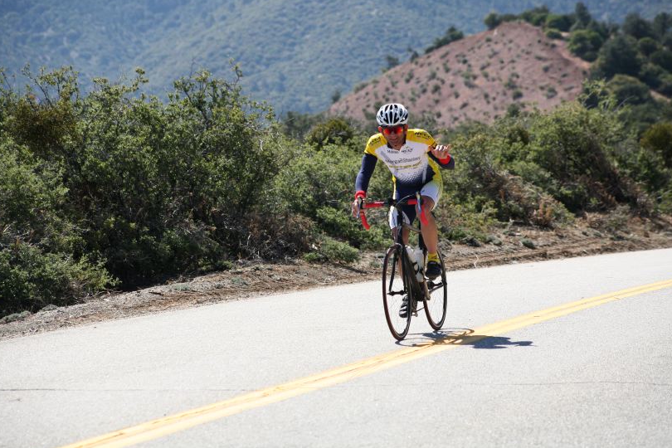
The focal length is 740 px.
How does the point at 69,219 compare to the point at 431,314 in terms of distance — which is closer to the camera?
the point at 431,314

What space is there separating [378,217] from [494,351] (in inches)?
400

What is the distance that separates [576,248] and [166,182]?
34.6ft

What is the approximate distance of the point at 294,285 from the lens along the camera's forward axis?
11953 mm

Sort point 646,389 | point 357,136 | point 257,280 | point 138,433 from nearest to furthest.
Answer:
point 138,433 → point 646,389 → point 257,280 → point 357,136

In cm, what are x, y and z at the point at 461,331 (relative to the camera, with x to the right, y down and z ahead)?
(131, 112, 775)

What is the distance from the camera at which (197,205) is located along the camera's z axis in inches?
523

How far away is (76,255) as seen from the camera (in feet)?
37.0

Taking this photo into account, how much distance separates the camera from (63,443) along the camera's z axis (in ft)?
14.3

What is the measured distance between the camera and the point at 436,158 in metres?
7.65

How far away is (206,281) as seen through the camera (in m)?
11.3

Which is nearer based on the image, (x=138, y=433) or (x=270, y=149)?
(x=138, y=433)

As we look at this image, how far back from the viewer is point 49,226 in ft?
35.1

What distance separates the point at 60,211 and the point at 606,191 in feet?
62.0

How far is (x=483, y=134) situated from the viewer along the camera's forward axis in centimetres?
2287

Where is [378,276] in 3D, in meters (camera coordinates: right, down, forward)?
(0.77, 0.95, 13.37)

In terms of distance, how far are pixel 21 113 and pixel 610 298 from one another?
31.7ft

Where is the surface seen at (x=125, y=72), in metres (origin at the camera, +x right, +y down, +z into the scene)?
(-3.97, -2.86, 14.03)

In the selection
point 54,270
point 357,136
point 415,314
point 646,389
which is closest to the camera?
point 646,389

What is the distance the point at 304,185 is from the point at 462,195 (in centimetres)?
716

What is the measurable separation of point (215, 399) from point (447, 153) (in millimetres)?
3628

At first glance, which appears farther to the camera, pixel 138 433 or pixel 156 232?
pixel 156 232

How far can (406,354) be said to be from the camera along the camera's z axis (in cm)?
656
